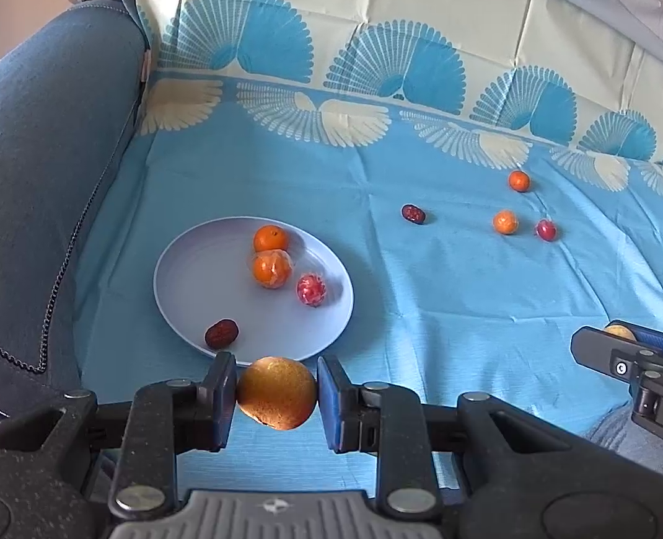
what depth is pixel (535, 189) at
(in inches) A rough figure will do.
about 30 in
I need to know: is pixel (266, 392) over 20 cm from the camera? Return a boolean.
false
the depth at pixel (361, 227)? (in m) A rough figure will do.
about 0.60 m
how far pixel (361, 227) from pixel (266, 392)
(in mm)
about 476 mm
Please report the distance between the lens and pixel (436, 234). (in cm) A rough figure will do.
about 62 cm
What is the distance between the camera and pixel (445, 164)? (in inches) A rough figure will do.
about 30 in
